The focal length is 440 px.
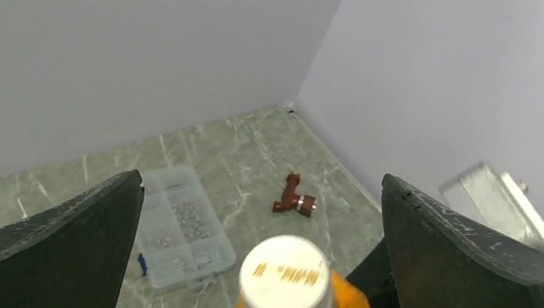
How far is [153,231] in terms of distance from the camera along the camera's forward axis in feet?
2.302

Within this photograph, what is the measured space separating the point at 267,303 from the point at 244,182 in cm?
73.7

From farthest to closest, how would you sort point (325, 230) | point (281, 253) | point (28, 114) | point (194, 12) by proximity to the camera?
point (325, 230) → point (194, 12) → point (28, 114) → point (281, 253)

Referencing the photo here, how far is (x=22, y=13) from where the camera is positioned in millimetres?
549

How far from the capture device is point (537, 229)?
16.5 cm

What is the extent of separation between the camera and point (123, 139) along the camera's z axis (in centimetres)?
83.3

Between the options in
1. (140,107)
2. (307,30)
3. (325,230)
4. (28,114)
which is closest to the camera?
(28,114)

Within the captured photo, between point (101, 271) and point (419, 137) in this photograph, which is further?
point (419, 137)

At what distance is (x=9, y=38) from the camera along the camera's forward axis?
563mm

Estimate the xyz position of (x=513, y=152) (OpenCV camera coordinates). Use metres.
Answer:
(0.419, -0.003, 0.758)

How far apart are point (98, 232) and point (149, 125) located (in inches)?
30.05

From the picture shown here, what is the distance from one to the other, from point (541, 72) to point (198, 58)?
0.575 meters

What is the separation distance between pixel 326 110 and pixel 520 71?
43.8cm

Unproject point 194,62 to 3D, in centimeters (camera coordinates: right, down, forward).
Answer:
(-14.1, -16.7, 80.1)

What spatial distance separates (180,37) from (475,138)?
55.5 cm

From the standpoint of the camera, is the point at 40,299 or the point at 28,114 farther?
the point at 28,114

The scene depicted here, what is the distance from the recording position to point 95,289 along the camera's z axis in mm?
114

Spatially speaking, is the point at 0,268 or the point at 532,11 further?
the point at 532,11

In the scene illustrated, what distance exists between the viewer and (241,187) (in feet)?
2.835

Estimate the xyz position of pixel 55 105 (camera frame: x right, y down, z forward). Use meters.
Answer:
(-0.333, -0.075, 0.682)

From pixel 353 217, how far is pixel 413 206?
2.678ft

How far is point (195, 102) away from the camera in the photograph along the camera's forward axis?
88.5cm

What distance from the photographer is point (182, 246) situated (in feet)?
2.291
